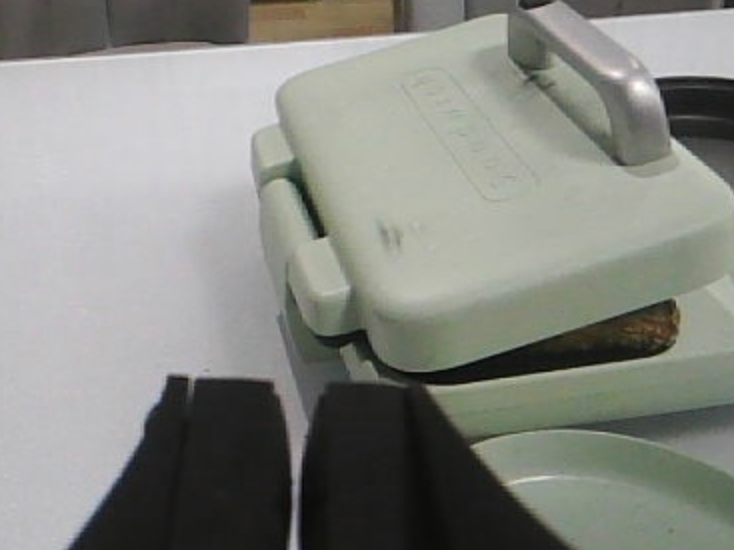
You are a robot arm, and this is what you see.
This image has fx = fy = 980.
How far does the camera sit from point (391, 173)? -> 48 cm
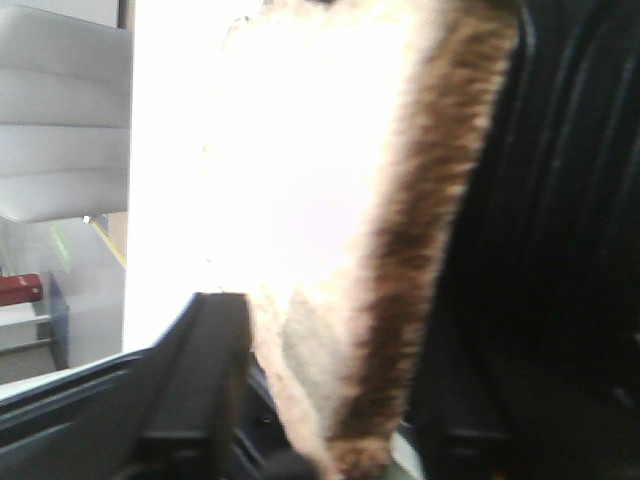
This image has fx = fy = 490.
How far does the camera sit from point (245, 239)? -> 14 cm
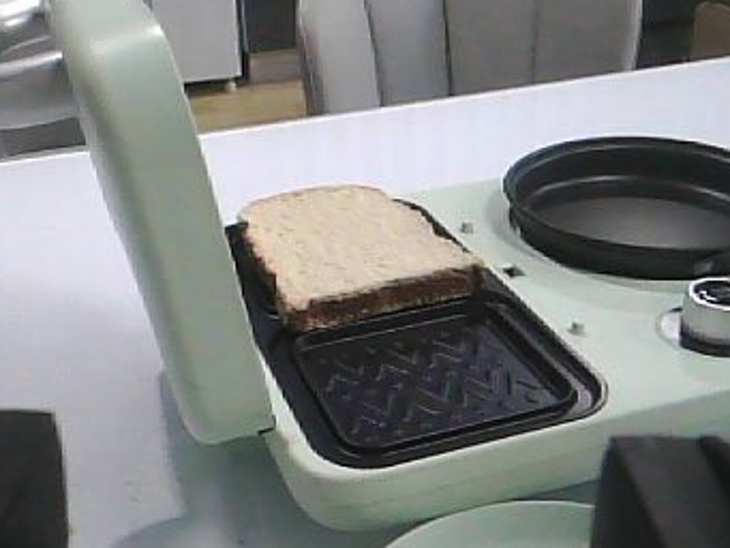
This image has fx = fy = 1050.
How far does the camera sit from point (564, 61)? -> 146 cm
